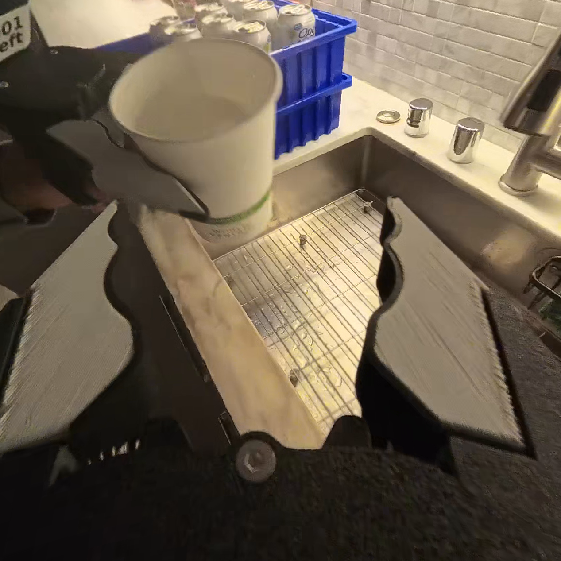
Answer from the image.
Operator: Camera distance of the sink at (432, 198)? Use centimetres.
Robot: Around 66.8cm.
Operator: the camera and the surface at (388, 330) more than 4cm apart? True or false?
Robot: True
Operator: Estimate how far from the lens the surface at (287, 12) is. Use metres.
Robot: I'd estimate 0.529m.
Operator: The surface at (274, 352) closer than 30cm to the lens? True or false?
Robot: False
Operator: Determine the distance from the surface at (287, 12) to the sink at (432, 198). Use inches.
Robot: Looks like 16.3in.
